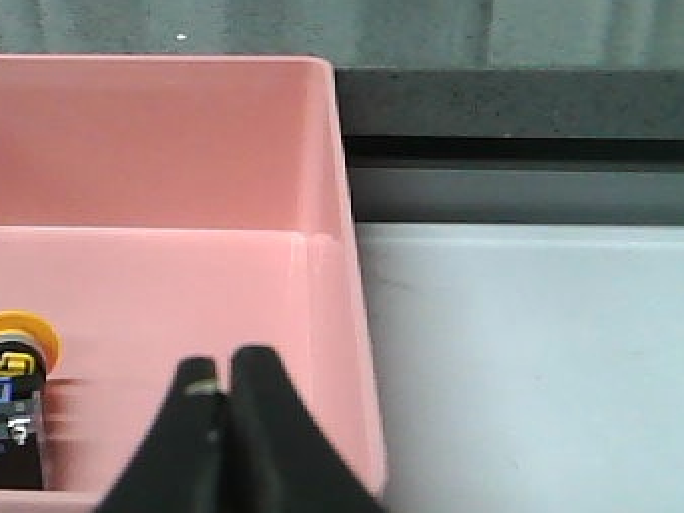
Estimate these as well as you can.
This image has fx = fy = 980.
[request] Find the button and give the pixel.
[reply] (x=7, y=397)
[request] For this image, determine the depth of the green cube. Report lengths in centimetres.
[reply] I can't see the green cube here.
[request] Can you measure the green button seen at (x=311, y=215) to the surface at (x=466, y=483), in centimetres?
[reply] The camera can't see the green button from here.
